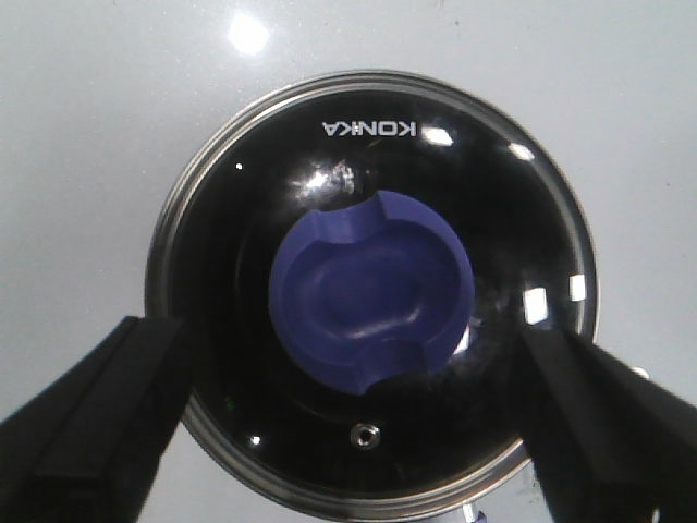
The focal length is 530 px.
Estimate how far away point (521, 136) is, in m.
0.202
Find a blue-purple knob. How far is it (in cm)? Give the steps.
Location: (371, 283)
Edges: (272, 321), (468, 263)
Apparent size = sqrt((468 - 272)^2 + (321 - 263)^2) = 204 px
Physical size ≈ 6.0 cm
Depth = focal length * physical size / apparent size = 530 * 6.0 / 204 = 15.6 cm
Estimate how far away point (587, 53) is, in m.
0.300
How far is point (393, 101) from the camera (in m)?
0.205
